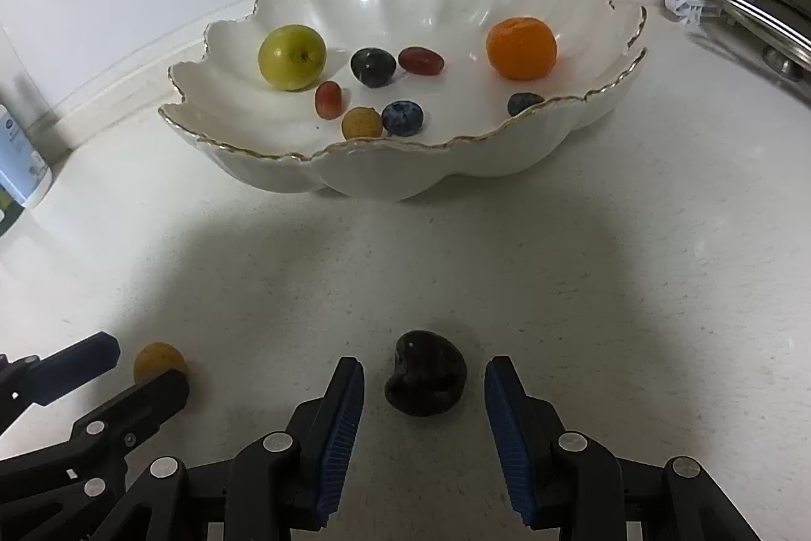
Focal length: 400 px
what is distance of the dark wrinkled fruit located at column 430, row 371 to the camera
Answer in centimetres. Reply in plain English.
Looking through the camera, the dark wrinkled fruit located at column 430, row 371 is about 12.5 cm away.
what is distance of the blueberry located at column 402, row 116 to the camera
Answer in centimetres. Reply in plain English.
Looking through the camera, the blueberry located at column 402, row 116 is about 19.8 cm away.
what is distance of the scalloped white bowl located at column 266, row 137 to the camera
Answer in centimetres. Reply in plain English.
Looking through the camera, the scalloped white bowl located at column 266, row 137 is about 21.7 cm away.
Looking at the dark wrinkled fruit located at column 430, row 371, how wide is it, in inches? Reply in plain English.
Side to side, the width of the dark wrinkled fruit located at column 430, row 371 is about 0.9 in.
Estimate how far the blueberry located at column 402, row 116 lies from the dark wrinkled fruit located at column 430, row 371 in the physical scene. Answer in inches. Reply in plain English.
A string stretched from the dark wrinkled fruit located at column 430, row 371 to the blueberry located at column 402, row 116 would measure 5.3 in.
